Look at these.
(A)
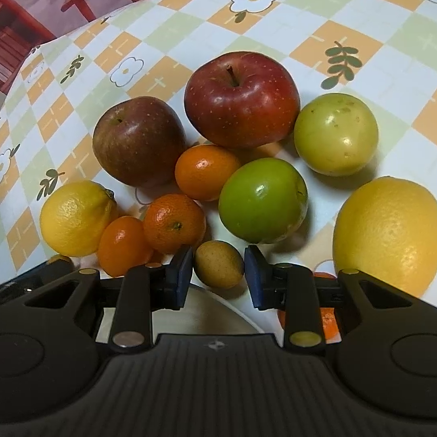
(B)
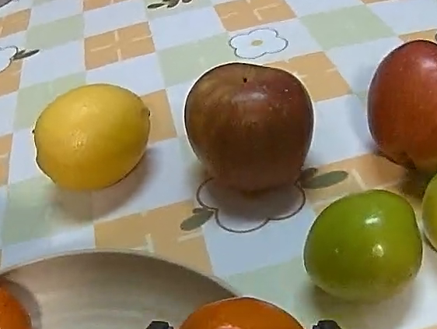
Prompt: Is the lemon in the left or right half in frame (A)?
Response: right

